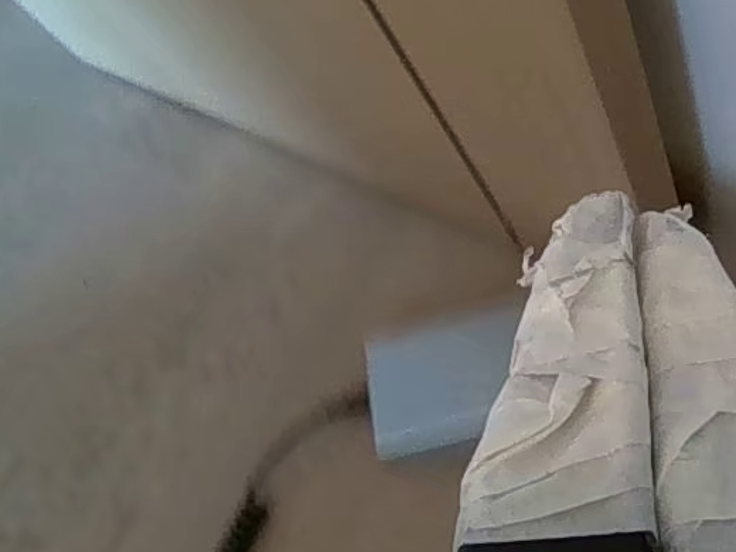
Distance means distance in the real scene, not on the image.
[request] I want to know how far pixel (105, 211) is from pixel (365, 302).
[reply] 14.8 inches
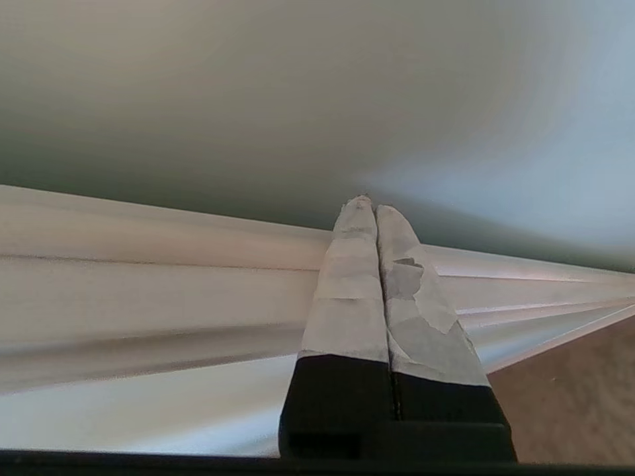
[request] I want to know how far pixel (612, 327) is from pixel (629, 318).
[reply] 1.2 inches
